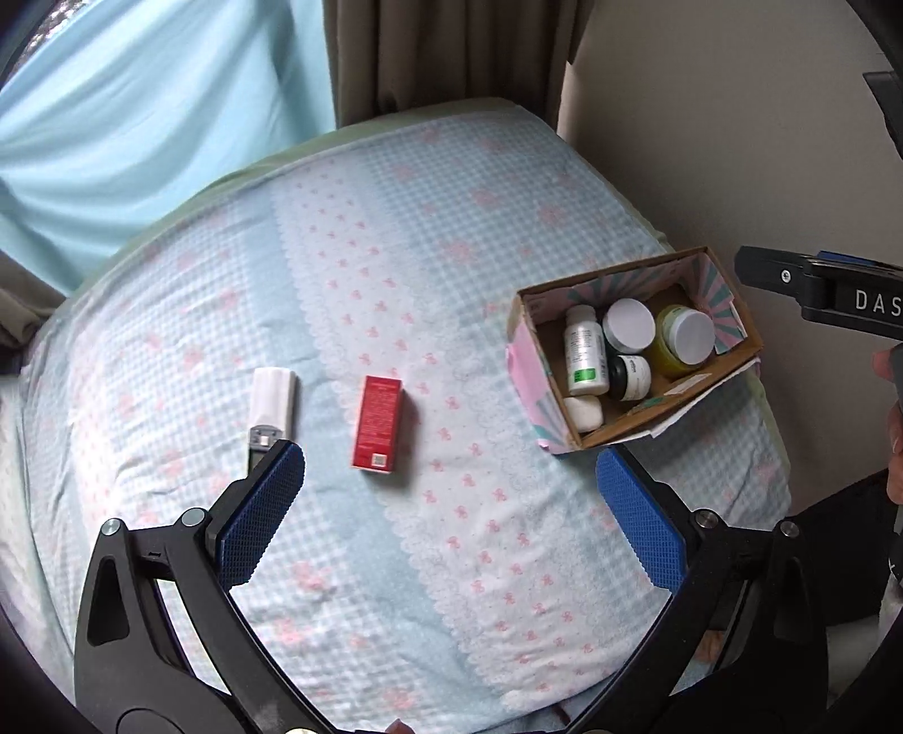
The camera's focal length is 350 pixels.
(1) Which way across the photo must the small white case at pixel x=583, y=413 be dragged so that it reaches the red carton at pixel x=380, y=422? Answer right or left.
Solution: Left.
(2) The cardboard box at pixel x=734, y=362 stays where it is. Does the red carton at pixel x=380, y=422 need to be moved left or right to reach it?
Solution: Right.
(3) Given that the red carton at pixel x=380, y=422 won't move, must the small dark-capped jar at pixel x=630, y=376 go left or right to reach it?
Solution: Left.
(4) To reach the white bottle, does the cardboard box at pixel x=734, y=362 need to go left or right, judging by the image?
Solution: Left.
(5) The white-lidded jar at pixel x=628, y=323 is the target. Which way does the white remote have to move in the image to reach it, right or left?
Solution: Right.
